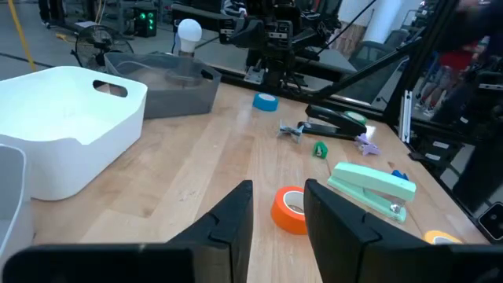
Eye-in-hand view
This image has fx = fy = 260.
Input: Moving the orange tape roll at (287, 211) toward the mint stapler: is that a move to the left or to the right in this view?
Output: right
Input: Does the gripper overshoot the mint stapler with its fingertips when it advances 10 centimeters in its pointing direction? Reply YES or NO.
Output: NO
